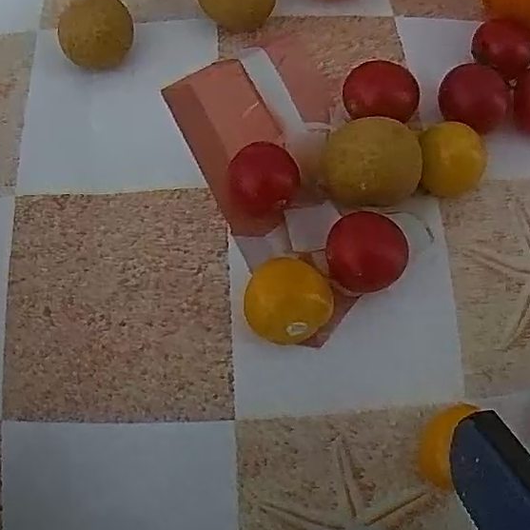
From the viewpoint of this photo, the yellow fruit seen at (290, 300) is 6 in away.
